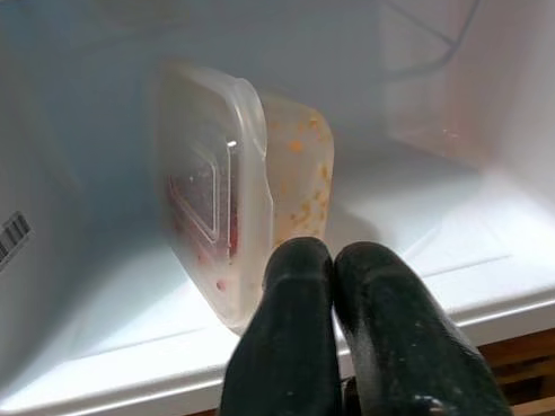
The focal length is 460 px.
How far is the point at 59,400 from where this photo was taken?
229 mm

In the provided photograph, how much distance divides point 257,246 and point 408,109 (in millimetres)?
191

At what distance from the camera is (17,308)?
28.7 centimetres

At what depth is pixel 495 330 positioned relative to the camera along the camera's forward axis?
8.51 inches

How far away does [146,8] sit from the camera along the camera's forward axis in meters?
0.313

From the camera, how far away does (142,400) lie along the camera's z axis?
8.61 inches

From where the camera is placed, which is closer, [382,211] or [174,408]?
[174,408]

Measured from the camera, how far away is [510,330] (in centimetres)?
21.6

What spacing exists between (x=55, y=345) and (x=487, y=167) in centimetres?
28.9

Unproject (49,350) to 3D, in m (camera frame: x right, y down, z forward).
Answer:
(-0.129, 0.081, 0.259)

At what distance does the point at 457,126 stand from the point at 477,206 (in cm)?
7.6

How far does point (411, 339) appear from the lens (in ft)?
0.201

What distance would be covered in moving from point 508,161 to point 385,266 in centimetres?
23.3

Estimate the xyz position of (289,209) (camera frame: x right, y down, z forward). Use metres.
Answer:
(0.007, 0.001, 0.246)

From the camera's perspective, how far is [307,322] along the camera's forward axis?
0.064 m

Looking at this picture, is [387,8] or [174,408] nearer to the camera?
[174,408]

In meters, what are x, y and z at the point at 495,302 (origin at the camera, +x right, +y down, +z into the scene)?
(0.108, 0.047, 0.217)

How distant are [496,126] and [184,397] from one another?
23.9cm

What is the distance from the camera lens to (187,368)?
0.746 ft

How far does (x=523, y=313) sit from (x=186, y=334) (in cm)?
17.3

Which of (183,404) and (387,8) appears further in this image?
(387,8)
